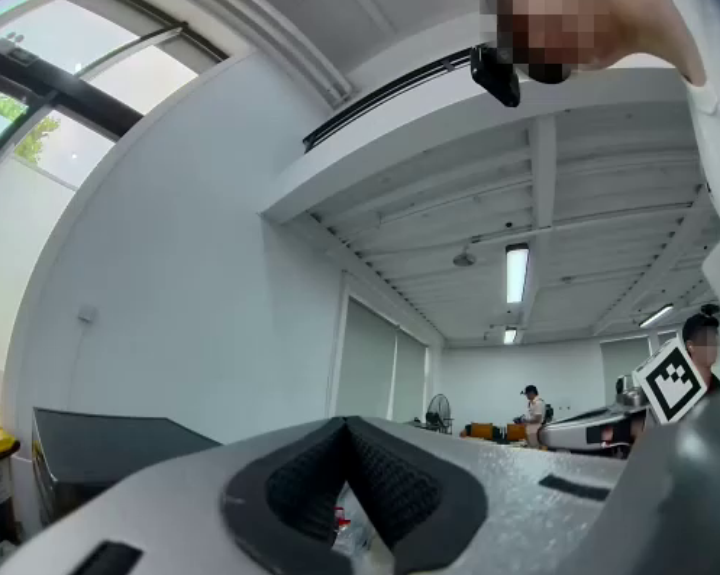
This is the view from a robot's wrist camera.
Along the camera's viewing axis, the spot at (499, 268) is 247.3 cm out.
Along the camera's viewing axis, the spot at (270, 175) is 181.8 cm out.
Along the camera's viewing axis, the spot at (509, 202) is 163.5 cm out.
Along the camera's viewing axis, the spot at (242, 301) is 143.1 cm out.
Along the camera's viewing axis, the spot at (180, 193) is 113.0 cm out.
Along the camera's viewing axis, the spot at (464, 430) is 436.2 cm out.
